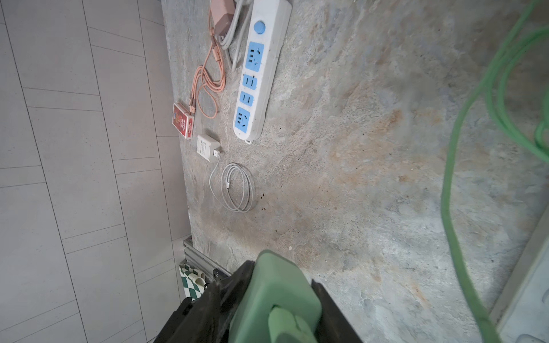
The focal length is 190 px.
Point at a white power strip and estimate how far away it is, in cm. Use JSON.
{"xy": [271, 12], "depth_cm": 26.9}
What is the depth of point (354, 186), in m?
0.256
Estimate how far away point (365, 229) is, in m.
0.255
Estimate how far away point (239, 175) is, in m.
0.428
